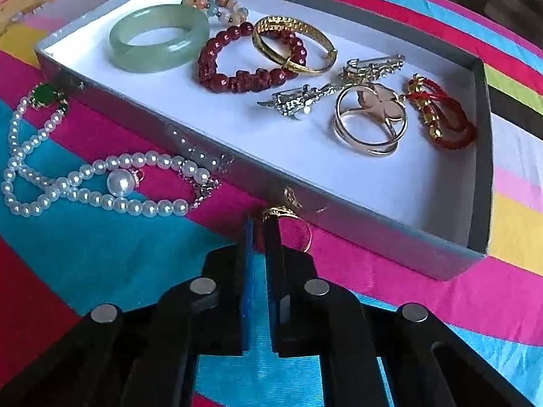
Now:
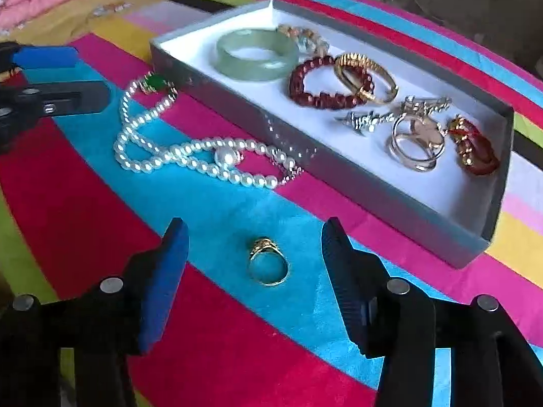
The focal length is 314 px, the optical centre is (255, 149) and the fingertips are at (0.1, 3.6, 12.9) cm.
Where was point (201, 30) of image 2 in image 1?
[96, 20]
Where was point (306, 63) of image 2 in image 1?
[219, 37]
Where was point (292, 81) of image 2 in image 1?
[201, 63]
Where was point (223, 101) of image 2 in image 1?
[114, 107]
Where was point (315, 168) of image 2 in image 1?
[236, 177]
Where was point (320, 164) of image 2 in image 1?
[241, 172]
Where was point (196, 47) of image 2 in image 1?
[88, 41]
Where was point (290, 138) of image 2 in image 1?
[198, 143]
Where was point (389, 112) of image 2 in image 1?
[329, 84]
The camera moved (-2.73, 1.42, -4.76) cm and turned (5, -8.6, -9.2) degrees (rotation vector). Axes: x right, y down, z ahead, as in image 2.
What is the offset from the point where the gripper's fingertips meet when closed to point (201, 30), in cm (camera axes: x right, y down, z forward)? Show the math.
Same point in image 1: (96, 20)
Lens distortion: too large to triangulate
Estimated depth ≈ 28.9 cm
Right of the camera ≈ -5.4 cm
Down from the camera ≈ -11.7 cm
Offset = (right, down, depth) - fingertips = (-5.4, -11.7, 28.9) - (0.1, 3.6, 12.9) = (-5.5, -15.3, 16.0) cm
Would closing now pinch that exact spot? no
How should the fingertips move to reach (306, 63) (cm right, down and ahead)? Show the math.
Same point in image 1: (219, 37)
Lens distortion: too large to triangulate
Estimated depth ≈ 27.0 cm
Right of the camera ≈ 4.5 cm
Down from the camera ≈ -7.7 cm
Offset = (right, down, depth) - fingertips = (4.5, -7.7, 27.0) - (0.1, 3.6, 12.9) = (4.4, -11.3, 14.1) cm
Would closing now pinch that exact spot? no
